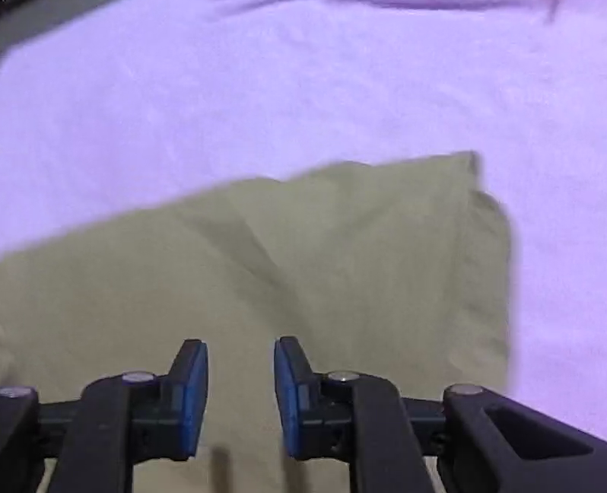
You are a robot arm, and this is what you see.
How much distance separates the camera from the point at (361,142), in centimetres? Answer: About 31.5 centimetres.
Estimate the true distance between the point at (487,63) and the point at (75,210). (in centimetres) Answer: About 29.3 centimetres.
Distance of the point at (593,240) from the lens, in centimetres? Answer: About 22.8 centimetres.
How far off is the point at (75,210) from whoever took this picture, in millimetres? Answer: About 379 millimetres.
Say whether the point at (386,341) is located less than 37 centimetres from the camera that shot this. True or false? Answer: True.
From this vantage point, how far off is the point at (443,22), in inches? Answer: About 14.0 inches.
